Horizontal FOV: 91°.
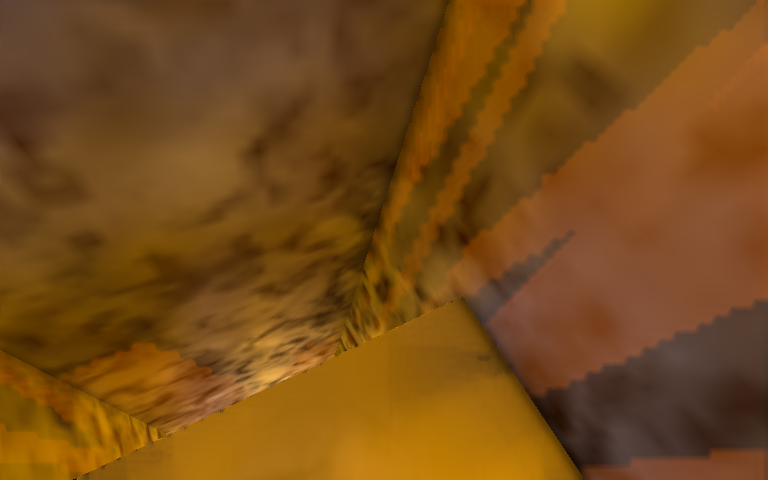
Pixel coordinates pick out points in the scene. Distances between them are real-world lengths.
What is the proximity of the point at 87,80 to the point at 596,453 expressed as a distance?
0.189 metres

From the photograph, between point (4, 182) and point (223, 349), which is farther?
point (223, 349)

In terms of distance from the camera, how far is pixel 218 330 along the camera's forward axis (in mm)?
240

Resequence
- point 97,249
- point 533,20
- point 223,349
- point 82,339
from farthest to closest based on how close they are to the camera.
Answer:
point 223,349 > point 82,339 > point 97,249 > point 533,20

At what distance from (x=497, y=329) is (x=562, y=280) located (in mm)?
45

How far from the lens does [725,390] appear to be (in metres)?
0.089

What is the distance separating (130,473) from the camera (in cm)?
11.3

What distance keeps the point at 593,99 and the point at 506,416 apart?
0.116 meters

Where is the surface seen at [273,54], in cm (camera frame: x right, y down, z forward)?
(-3.3, -5.5, 11.1)

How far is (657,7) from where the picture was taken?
0.255ft

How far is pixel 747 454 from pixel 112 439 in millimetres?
305

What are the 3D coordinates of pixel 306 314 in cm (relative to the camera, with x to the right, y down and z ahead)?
(-6.0, 5.8, 29.2)

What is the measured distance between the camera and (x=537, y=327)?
0.136 metres

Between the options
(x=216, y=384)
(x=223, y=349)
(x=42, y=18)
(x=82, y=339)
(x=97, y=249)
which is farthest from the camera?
(x=216, y=384)

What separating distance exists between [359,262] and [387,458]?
0.146m

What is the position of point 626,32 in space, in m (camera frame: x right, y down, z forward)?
(0.054, -0.046, 0.084)

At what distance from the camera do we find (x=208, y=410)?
0.371 metres

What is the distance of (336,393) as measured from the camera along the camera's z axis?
13.8 centimetres

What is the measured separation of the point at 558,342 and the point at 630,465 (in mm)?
42

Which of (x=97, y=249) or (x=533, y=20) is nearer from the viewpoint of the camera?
(x=533, y=20)

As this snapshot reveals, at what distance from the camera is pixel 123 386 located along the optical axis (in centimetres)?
23.8

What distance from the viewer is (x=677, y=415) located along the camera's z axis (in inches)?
3.96
